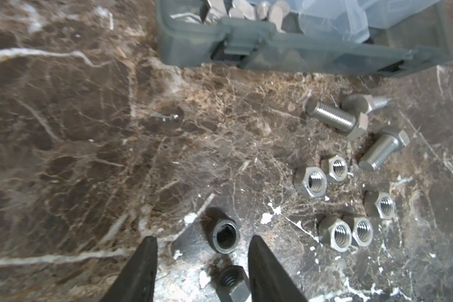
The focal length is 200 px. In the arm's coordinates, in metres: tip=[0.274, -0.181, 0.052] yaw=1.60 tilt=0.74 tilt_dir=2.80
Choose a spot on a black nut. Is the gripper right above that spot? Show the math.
Black nut: pixel (222, 230)
Where the gripper would land: (182, 227)
Error right in the image ≈ 0.029 m
Error up in the image ≈ -0.003 m
Image right, in the arm's axes = (cos(yaw), sin(yaw)) = (cos(1.60), sin(1.60)) = (-0.029, 1.000)
Image up, in the arm's axes = (-sin(yaw), cos(yaw)) = (-1.000, -0.029)
Move = error right * image right + error up * image up = 0.029 * (-0.029, 1.000) + (-0.003) * (-1.000, -0.029) = (0.002, 0.029) m
New position = tip + move = (0.274, -0.181) + (0.002, 0.029) = (0.276, -0.152) m
Distance to move = sqrt(0.002^2 + 0.029^2) = 0.029 m
Lined up (within 0.02 m)? 0.029 >= 0.02, so no
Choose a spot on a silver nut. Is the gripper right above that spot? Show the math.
Silver nut: pixel (305, 175)
Where the gripper would land: (182, 227)
Error right in the image ≈ 0.100 m
Error up in the image ≈ 0.033 m
Image right, in the arm's axes = (cos(yaw), sin(yaw)) = (cos(1.60), sin(1.60)) = (-0.029, 1.000)
Image up, in the arm's axes = (-sin(yaw), cos(yaw)) = (-1.000, -0.029)
Move = error right * image right + error up * image up = 0.100 * (-0.029, 1.000) + 0.033 * (-1.000, -0.029) = (-0.036, 0.099) m
New position = tip + move = (0.274, -0.181) + (-0.036, 0.099) = (0.238, -0.082) m
Distance to move = sqrt((-0.036)^2 + 0.099^2) = 0.105 m
Lined up (within 0.02 m)? 0.105 >= 0.02, so no
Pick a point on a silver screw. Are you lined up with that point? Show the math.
Silver screw: pixel (394, 139)
Where the gripper would land: (182, 227)
Error right in the image ≈ 0.209 m
Error up in the image ≈ 0.066 m
Image right, in the arm's axes = (cos(yaw), sin(yaw)) = (cos(1.60), sin(1.60)) = (-0.029, 1.000)
Image up, in the arm's axes = (-sin(yaw), cos(yaw)) = (-1.000, -0.029)
Move = error right * image right + error up * image up = 0.209 * (-0.029, 1.000) + 0.066 * (-1.000, -0.029) = (-0.072, 0.207) m
New position = tip + move = (0.274, -0.181) + (-0.072, 0.207) = (0.202, 0.026) m
Distance to move = sqrt((-0.072)^2 + 0.207^2) = 0.219 m
Lined up (within 0.02 m)? 0.219 >= 0.02, so no
